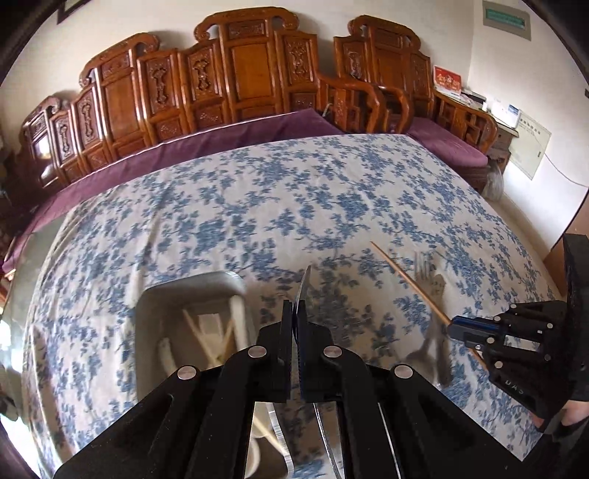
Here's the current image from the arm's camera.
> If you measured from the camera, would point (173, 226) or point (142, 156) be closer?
Point (173, 226).
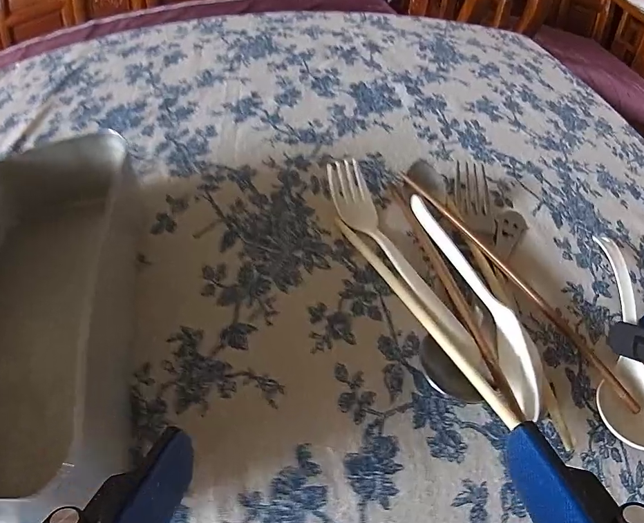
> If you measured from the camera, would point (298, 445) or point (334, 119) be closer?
Point (298, 445).
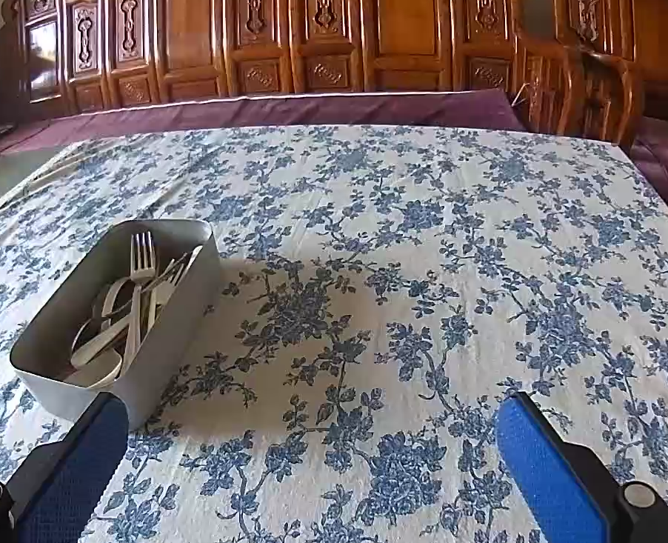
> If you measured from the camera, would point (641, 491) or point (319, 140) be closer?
Point (641, 491).
